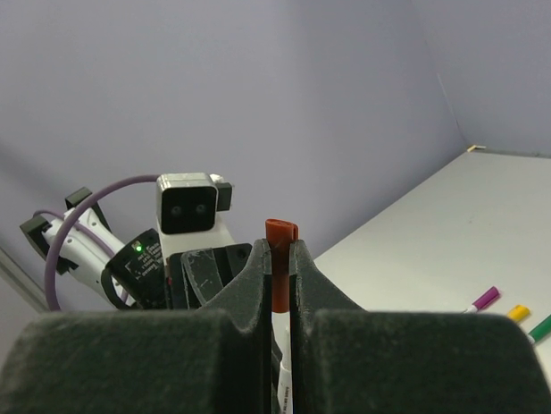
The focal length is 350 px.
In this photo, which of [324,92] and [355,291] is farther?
[324,92]

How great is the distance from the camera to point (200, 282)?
0.231 meters

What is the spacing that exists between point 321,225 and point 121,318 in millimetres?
832

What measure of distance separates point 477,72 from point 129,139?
29.65 inches

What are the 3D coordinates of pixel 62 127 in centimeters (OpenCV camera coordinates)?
(-40.8, -15.2, 67.6)

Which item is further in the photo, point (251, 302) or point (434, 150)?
point (434, 150)

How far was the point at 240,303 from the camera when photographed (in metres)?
0.081

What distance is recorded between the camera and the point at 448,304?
509 millimetres

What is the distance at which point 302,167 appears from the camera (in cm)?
81.3

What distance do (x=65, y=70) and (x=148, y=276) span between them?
1.784 ft

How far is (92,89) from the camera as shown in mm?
674

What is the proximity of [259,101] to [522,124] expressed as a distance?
1.843ft

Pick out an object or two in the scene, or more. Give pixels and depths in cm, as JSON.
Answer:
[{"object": "cap", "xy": [280, 259], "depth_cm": 12.5}, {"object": "magenta", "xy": [484, 299], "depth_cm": 47.2}]

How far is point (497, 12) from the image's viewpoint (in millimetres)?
635

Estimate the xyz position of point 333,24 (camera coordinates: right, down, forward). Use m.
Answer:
(0.126, -0.396, 0.758)

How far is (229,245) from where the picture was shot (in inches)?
11.08

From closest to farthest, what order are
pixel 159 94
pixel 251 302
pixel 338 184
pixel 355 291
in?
pixel 251 302 → pixel 355 291 → pixel 159 94 → pixel 338 184

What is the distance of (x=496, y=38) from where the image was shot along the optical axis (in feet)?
2.182
